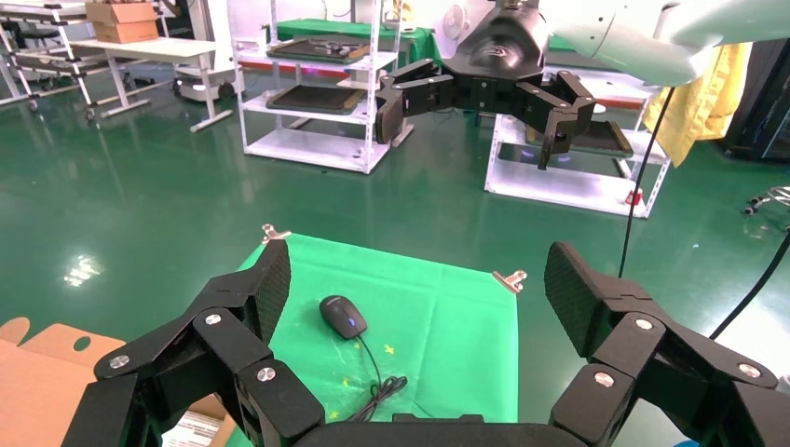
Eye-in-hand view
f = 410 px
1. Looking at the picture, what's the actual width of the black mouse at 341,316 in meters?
0.058
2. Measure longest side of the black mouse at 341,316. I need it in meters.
0.099
